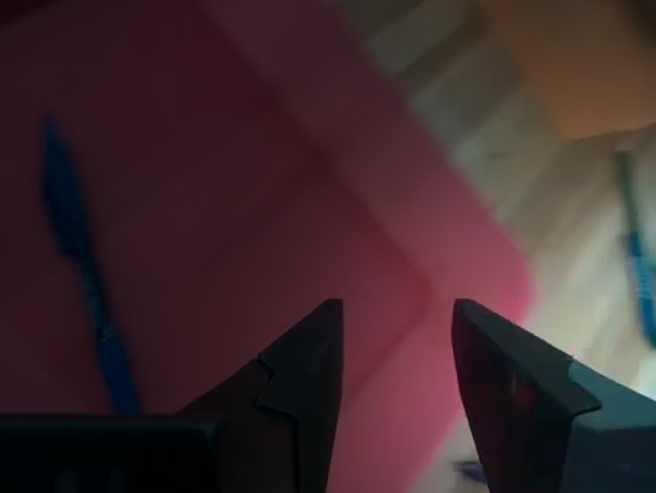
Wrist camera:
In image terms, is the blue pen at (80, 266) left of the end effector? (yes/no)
Yes
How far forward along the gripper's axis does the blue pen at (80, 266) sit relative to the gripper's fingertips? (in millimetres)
Approximately 86 mm
